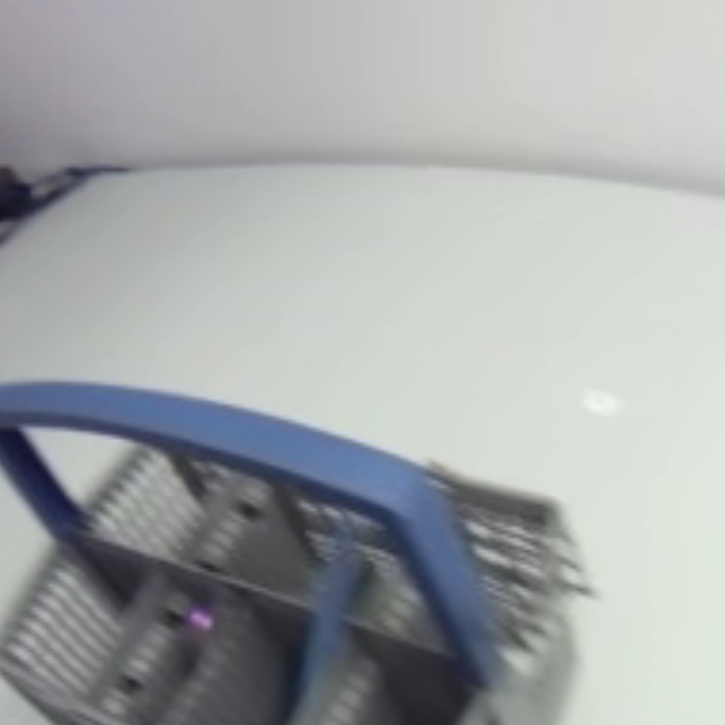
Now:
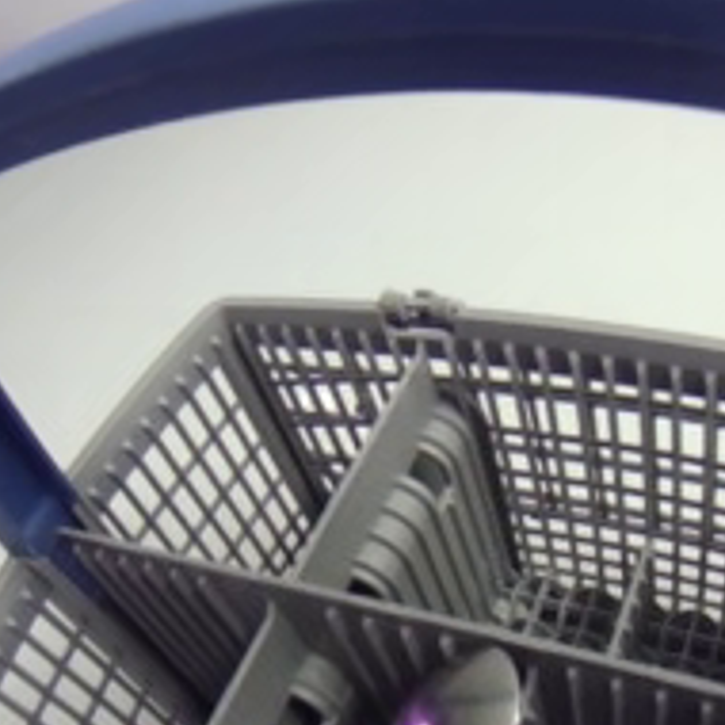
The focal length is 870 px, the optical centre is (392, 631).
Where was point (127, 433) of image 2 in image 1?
[110, 486]
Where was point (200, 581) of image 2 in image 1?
[130, 556]
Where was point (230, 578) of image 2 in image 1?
[141, 555]
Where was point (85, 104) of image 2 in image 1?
[71, 424]
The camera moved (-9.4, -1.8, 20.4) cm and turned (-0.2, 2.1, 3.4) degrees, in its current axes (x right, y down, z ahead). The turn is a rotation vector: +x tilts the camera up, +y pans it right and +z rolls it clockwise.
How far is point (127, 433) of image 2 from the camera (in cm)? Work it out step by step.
Match in image 1: (110, 486)
Lens distortion: too large to triangulate
Depth ≈ 19.2 cm
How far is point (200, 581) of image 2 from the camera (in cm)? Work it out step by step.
Match in image 1: (130, 556)
Lens distortion: too large to triangulate
Depth ≈ 16.2 cm
